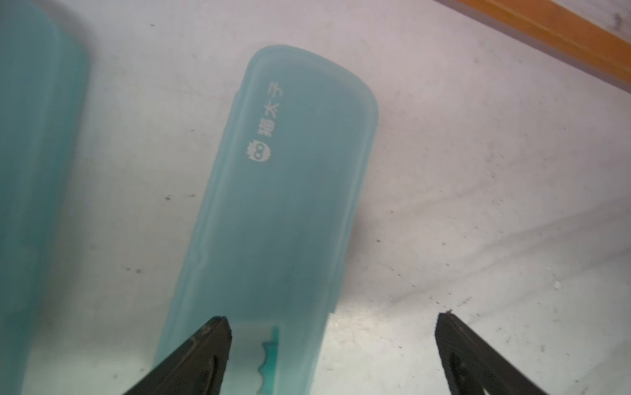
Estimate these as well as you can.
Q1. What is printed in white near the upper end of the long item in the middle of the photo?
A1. Chinese characters and a small face logo

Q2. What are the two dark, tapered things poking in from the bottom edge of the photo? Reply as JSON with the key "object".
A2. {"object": "gripper fingers"}

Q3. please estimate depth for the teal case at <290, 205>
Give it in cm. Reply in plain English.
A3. I'd estimate 12.3 cm.

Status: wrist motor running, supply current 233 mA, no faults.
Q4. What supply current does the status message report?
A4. 233 mA

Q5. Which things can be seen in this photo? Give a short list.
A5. two teal cases, black gripper fingers, an orange-brown strip, a pale surface

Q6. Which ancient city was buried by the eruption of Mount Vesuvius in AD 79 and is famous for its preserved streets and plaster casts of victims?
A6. Pompeii

